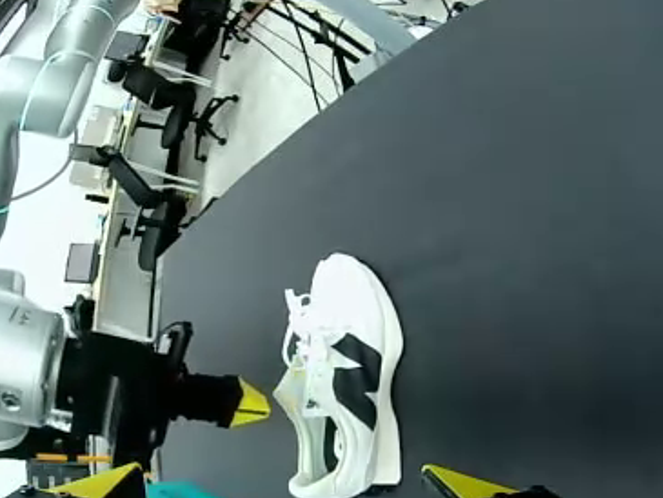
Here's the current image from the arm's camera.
Input: What's the length of the vector from the table shoe located at (346,375) to point (237,491) (meters)? Tell me briefly.
Output: The distance is about 0.417 metres.
Input: Estimate the true distance between point (71,244) and point (491,151). Report lengths in meters. Tell me briefly.
Output: Straight line: 3.336 metres.
Input: Depth to point (71,244), please. Report lengths in meters. Tell me briefly.
Output: Depth: 2.747 metres.
Input: Is the table shoe located at (346,375) in excess of 0.6 metres from the lens?
Output: No
